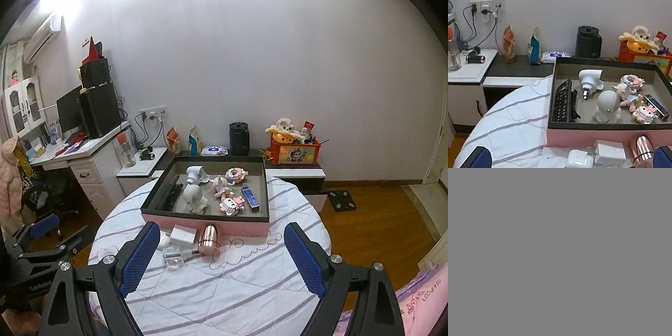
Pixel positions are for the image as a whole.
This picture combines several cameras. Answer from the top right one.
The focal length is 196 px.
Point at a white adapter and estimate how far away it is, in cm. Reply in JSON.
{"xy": [610, 151], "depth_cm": 30.9}
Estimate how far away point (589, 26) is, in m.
1.17
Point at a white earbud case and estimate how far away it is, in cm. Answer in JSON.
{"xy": [580, 161], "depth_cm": 29.5}
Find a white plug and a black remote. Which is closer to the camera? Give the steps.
White plug: at (590, 79), depth ≈ 44.1 cm
Black remote: at (562, 100), depth ≈ 40.0 cm
Comparison: 40.0 < 44.1
Closer: black remote
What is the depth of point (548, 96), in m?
0.45
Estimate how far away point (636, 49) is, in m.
1.05
